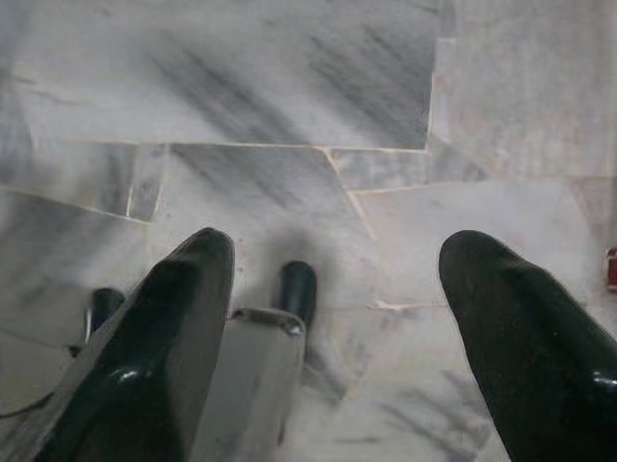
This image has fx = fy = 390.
Check if the surface at 109,201 is closer to camera than the surface at 225,298. Answer yes or no.
No.
Could you tell me how far apart the surface at 291,120 and the surface at 109,201 really are? Tell me briefly.
Around 33.8 centimeters, point to point.
Give the depth of the surface at 174,97 relative to the camera. Answer in a sentence.
I'd estimate 66.1 centimeters.
How far into the scene is the surface at 573,116, counting from the camera? Answer in a sentence.
The surface at 573,116 sits about 66.2 centimeters away.
